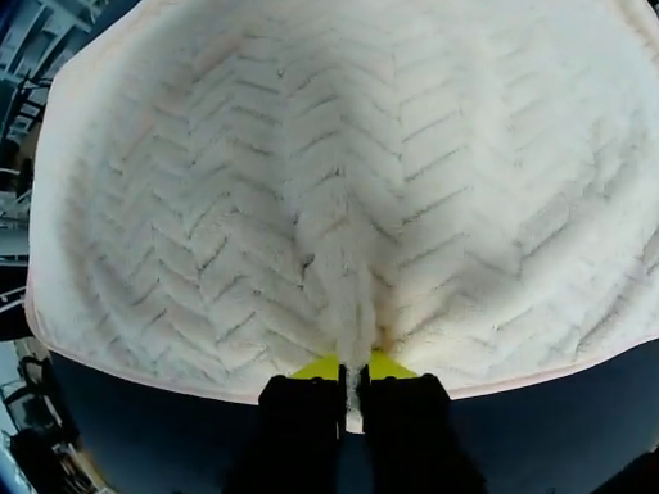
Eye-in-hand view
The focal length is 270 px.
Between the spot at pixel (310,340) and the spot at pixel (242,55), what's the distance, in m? About 0.139 m.
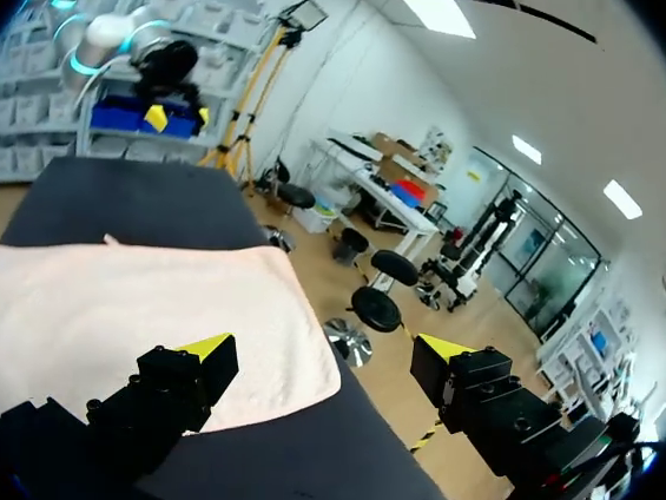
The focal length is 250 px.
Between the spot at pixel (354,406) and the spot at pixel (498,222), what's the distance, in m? About 2.418 m.
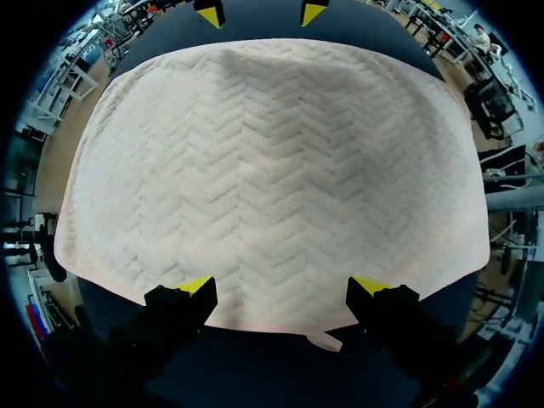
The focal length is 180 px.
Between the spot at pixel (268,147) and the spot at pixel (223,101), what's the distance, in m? About 0.066 m.
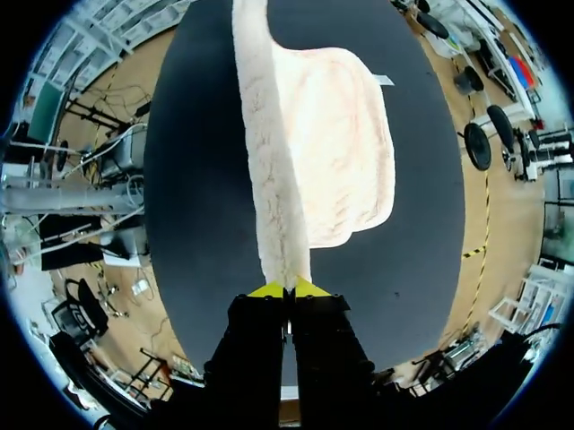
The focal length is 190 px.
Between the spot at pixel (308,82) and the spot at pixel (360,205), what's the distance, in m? About 0.226 m.
